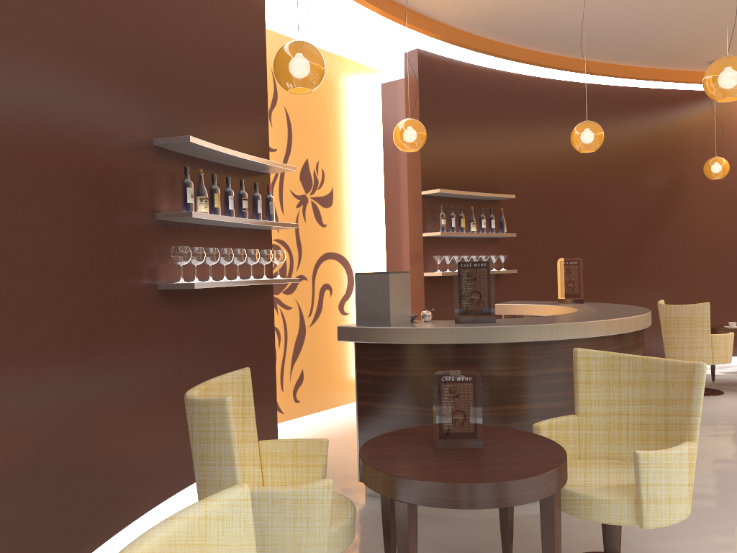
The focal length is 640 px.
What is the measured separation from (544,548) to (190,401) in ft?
4.82

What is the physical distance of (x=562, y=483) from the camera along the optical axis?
2483 millimetres

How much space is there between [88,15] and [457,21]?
430cm

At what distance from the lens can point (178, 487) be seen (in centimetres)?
399

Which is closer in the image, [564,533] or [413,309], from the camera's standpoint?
[564,533]

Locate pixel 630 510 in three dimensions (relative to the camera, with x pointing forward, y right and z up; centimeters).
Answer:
(268, 110, -98)

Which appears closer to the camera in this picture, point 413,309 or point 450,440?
point 450,440

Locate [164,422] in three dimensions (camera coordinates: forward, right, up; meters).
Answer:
(3.86, -1.24, -0.88)

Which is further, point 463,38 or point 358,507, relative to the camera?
point 463,38

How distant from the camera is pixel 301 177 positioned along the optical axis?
21.2 ft

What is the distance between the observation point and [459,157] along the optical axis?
722 centimetres

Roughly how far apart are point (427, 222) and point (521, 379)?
10.7 feet

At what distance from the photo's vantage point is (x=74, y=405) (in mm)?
3039

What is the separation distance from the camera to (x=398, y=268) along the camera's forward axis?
7964 millimetres

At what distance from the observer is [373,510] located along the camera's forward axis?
12.7 ft

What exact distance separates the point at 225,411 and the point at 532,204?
6.31 m

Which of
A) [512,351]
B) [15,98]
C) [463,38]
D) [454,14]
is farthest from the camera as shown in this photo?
[463,38]

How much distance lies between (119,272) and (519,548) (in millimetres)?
2564

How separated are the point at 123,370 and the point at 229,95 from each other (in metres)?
2.20

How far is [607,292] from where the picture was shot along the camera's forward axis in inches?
330

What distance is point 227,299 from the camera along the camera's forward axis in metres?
4.57

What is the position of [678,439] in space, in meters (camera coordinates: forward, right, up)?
(2.95, 1.43, -0.75)

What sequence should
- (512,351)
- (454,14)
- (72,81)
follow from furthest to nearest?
1. (454,14)
2. (512,351)
3. (72,81)
